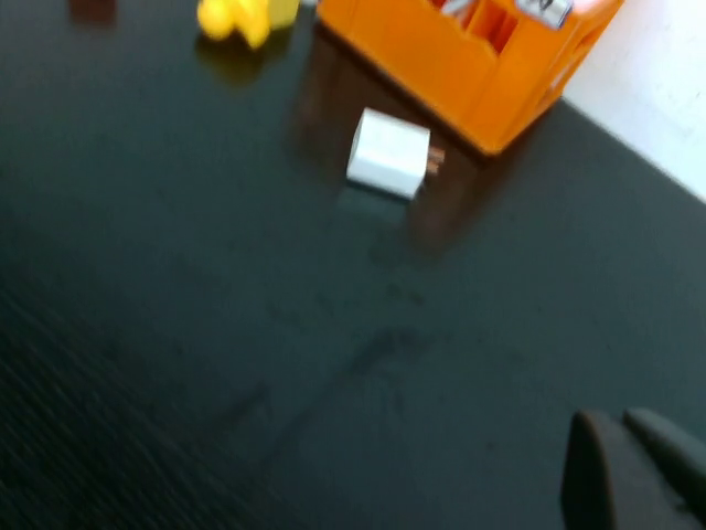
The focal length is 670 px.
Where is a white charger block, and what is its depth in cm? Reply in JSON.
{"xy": [391, 146], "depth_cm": 47.9}
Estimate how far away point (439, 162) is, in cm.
52.9
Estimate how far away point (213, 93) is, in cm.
48.9
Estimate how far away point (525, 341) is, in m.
0.457
